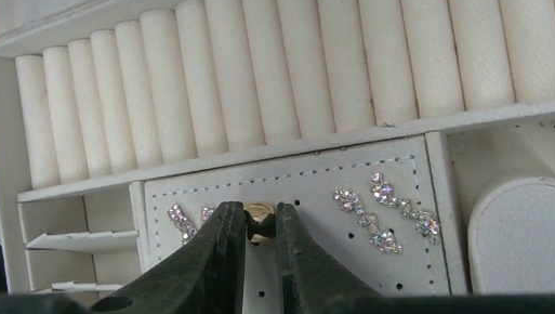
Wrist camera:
Relative to the surface at <399, 122>, the surface at <83, 246> is further back by 57 mm.
Measured point to point, the surface at <251, 212> and the surface at <83, 246> are 88 mm apart.
The surface at <486, 25> and the surface at <95, 83> are 146 mm apart.
